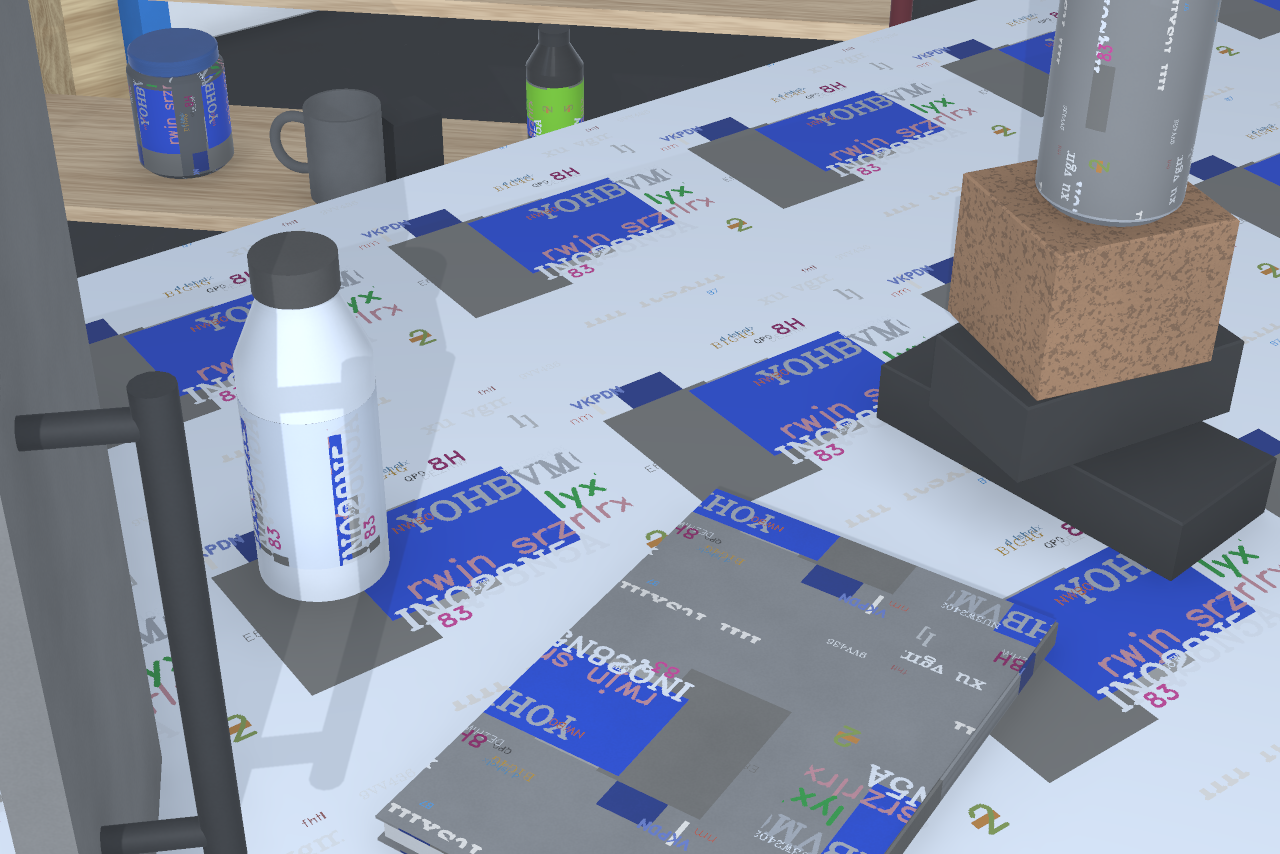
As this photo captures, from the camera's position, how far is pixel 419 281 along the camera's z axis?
90.4 centimetres

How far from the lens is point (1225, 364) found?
75.6cm

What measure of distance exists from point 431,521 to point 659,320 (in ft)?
0.561

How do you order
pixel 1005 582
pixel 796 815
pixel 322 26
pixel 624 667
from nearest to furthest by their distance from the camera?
pixel 796 815 → pixel 624 667 → pixel 1005 582 → pixel 322 26

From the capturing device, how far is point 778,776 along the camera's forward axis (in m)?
0.632

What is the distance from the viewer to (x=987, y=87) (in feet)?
3.536

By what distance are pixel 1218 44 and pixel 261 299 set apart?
0.675 metres

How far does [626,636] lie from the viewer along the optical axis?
687 mm

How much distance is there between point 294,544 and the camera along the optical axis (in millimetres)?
703

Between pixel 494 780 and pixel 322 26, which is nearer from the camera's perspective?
pixel 494 780

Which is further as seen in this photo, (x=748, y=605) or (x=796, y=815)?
(x=748, y=605)

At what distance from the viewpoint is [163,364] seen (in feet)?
2.772

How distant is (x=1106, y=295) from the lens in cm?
70.2

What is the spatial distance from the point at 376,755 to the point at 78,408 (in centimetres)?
18.1

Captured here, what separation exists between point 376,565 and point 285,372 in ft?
0.307

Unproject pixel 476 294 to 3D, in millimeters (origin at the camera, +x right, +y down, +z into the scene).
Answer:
(-74, -60, 895)

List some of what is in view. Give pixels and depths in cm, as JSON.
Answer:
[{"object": "box", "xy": [1085, 285], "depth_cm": 69.6}]

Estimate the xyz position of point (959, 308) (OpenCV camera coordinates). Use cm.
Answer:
(12.2, -4.5, 75.9)
